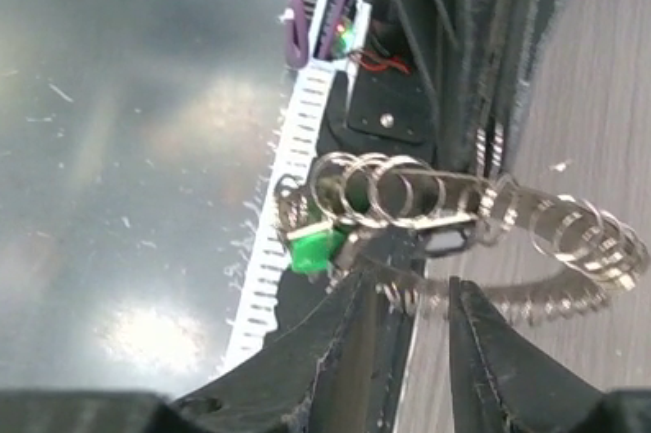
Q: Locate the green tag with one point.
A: (312, 251)
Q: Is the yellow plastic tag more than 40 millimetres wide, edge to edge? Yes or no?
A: I don't see any yellow plastic tag in this image.
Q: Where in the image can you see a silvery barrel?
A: The camera can't see the silvery barrel from here.
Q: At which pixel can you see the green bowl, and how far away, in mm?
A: I don't see the green bowl anywhere in the frame.
